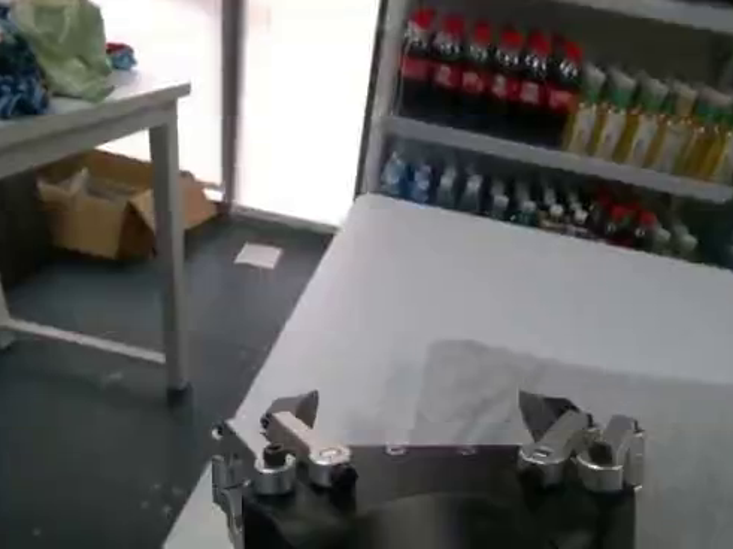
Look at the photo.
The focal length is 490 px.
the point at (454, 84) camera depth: 1.18 meters.
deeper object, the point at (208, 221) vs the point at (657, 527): The point at (208, 221).
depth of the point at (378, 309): 0.34 meters.
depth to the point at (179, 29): 1.90 meters.
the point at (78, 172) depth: 2.06 meters.
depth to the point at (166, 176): 0.99 meters.
